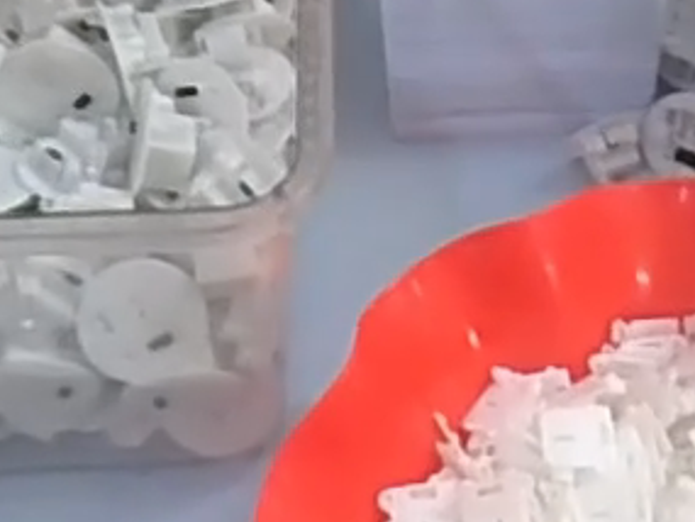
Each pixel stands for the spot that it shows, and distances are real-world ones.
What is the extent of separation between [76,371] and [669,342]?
0.169 m

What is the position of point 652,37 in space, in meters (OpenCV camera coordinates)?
(0.107, -0.079, 0.469)

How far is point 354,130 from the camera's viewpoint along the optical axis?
0.505m

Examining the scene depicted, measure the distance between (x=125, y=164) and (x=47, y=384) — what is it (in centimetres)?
6.3

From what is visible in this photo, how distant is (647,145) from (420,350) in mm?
149

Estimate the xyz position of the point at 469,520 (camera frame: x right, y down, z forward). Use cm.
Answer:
(3.3, 6.8, 36.1)

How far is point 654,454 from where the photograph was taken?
37.1cm

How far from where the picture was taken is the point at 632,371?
39.4 centimetres

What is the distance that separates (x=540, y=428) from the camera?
0.376m

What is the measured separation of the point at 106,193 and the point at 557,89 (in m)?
0.180

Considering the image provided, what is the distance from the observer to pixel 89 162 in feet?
1.276

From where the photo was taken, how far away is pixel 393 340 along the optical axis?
0.379m

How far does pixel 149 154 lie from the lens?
1.244ft

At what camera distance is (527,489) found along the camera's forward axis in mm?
366

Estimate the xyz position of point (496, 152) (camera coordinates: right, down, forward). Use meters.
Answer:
(0.056, -0.040, 0.502)

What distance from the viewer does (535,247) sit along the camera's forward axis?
15.71 inches

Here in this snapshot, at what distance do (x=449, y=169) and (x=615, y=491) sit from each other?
0.172 m
